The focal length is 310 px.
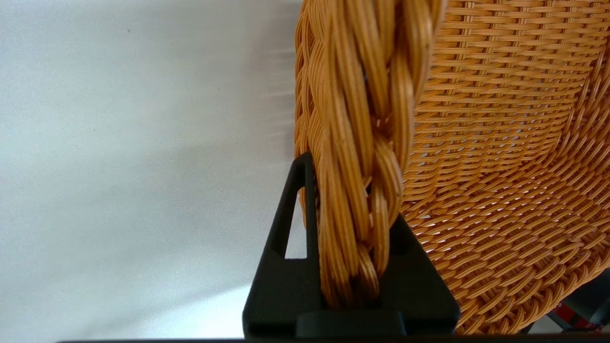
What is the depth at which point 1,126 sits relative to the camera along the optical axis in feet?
0.454
